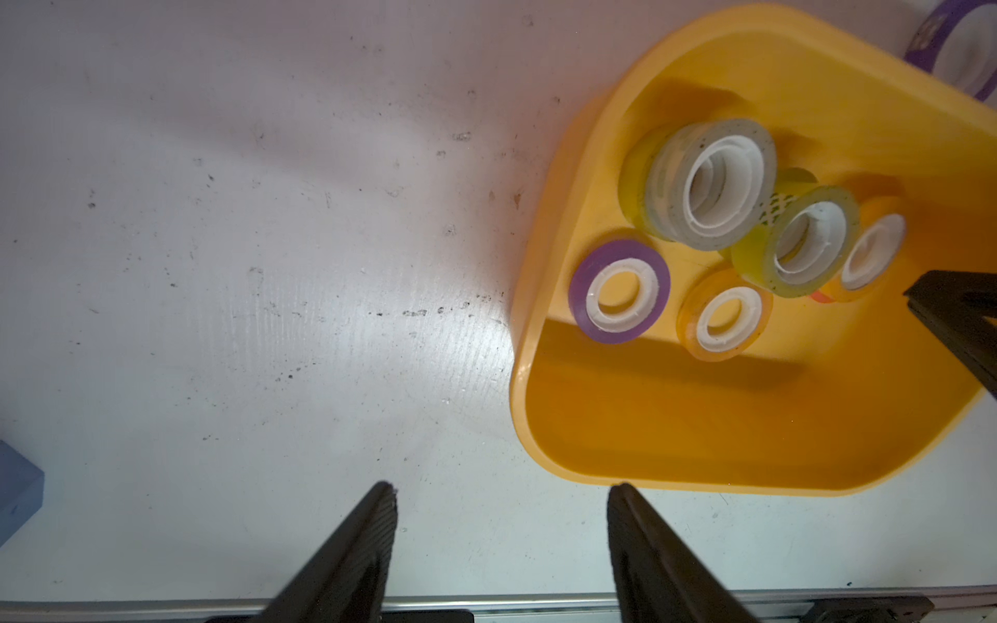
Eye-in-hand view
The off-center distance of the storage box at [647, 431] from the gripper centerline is 8.0 centimeters to the right.
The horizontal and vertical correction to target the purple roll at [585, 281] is 4.5 centimeters to the right and 1.9 centimeters up.
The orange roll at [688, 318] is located 15.5 centimeters from the end effector's fingertips.
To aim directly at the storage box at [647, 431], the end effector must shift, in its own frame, down.
